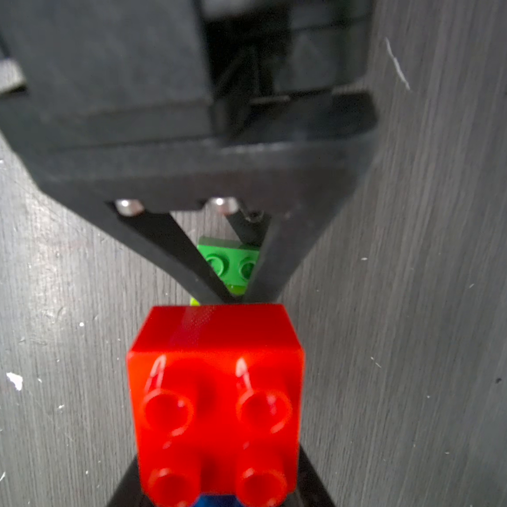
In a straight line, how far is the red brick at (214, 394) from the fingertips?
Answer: about 0.046 m
